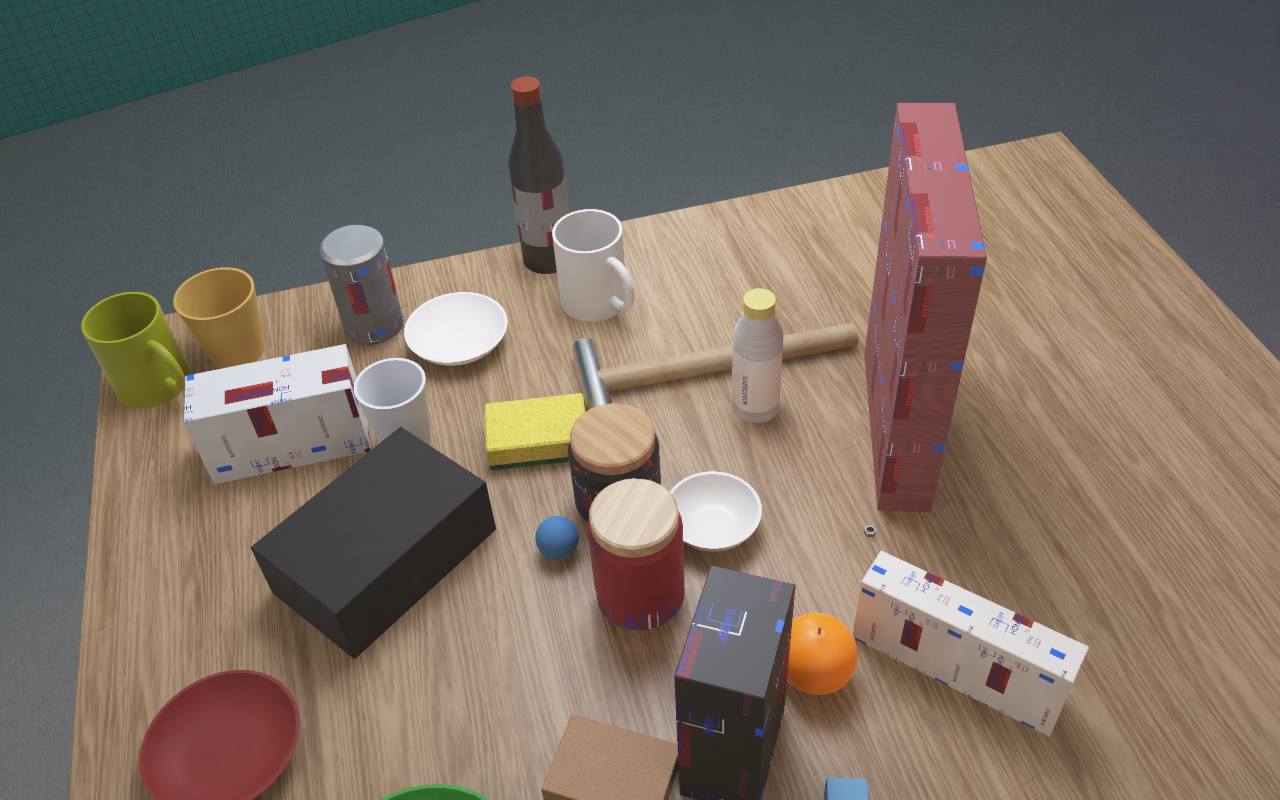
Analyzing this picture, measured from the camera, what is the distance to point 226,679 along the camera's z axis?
0.97m

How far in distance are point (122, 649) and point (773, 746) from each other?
1.883 feet

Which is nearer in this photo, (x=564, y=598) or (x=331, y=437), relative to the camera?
(x=564, y=598)

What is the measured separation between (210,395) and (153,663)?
0.25m

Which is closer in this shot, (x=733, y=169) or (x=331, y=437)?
(x=331, y=437)

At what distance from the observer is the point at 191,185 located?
113.74 inches

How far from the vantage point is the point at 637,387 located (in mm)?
1212

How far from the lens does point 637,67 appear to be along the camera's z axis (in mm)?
3179

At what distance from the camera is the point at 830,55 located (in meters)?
3.18

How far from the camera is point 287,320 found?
1.31 metres

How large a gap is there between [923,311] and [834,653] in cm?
27.9

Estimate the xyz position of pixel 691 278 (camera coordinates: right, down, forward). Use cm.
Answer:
(5.9, -14.0, 132.9)

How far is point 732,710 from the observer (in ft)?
2.56

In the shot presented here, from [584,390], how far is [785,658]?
419mm

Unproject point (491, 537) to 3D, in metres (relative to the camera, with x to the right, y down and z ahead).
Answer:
(-0.139, 0.129, 1.086)

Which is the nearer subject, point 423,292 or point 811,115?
point 423,292

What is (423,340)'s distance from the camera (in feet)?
4.15
